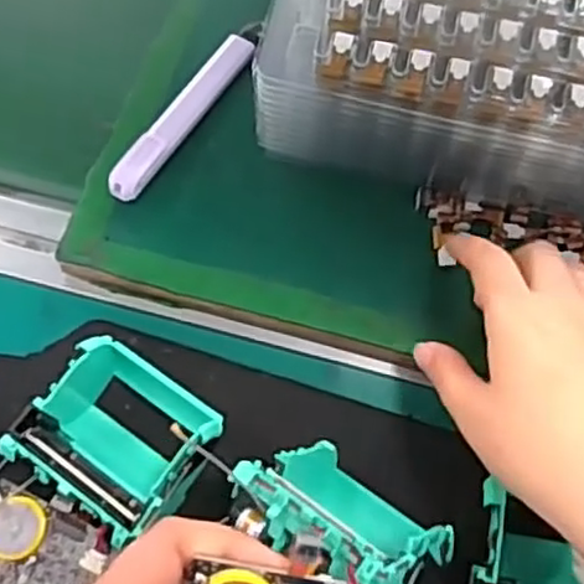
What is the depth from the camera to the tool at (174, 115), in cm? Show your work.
Opposite edges: (256, 27), (113, 198)
Physical size across the view ≈ 11.2 cm
Size in pixels = √((256 − 113)² + (198 − 27)²) = 223 px
Focal length ≈ 810 px
Distance from the camera = focal length × physical size / size in pixels = 810 × 11.2 / 223 = 40.7 cm
